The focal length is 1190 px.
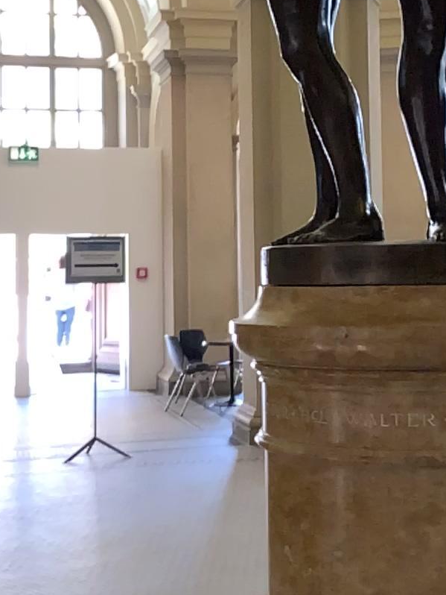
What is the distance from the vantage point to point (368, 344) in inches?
59.1

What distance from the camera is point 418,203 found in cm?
162

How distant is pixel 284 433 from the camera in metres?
1.62

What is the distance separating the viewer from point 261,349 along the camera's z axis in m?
1.63

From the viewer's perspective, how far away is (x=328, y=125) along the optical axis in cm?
169

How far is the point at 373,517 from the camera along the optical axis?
1.54 metres

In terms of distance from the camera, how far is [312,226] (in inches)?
65.8
